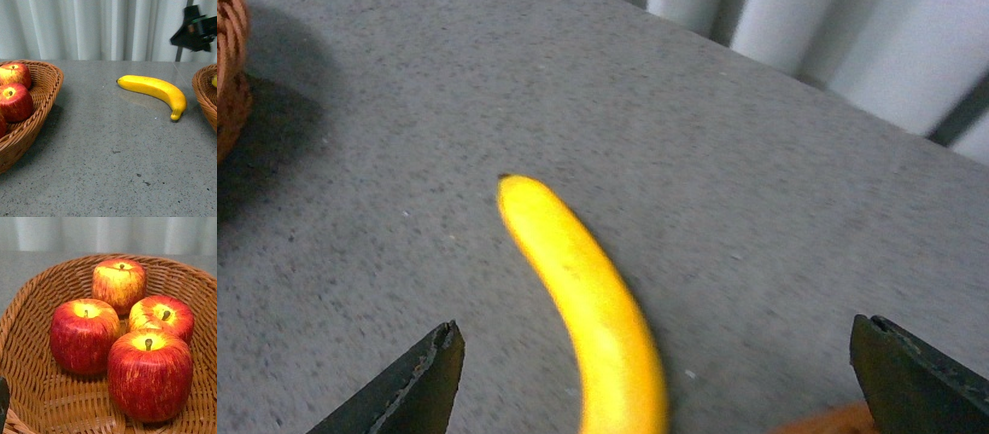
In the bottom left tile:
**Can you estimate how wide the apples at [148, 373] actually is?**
I'd put it at 6.4cm.

